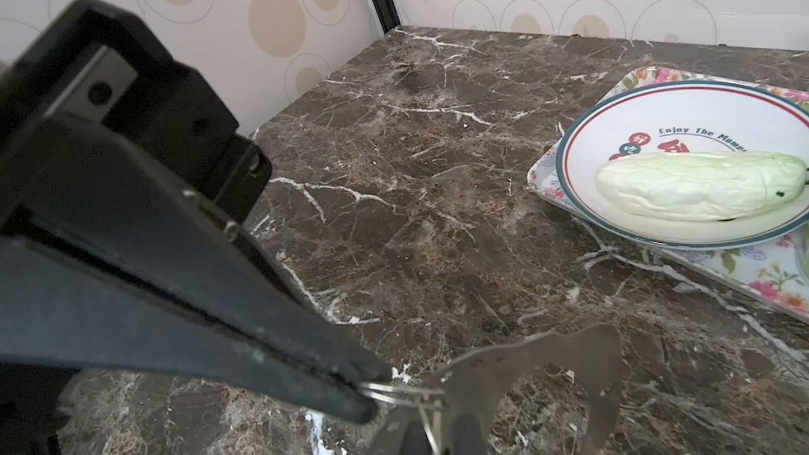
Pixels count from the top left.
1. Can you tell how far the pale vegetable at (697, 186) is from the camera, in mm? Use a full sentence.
Seen from the camera, the pale vegetable at (697, 186) lies at a depth of 286 millimetres.
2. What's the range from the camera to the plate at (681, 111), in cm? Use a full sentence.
The plate at (681, 111) has a depth from the camera of 39.1 centimetres.
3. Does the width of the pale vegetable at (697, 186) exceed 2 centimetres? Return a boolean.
True
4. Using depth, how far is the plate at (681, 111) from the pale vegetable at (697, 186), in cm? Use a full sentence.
The straight-line distance between the plate at (681, 111) and the pale vegetable at (697, 186) is 13.7 centimetres.
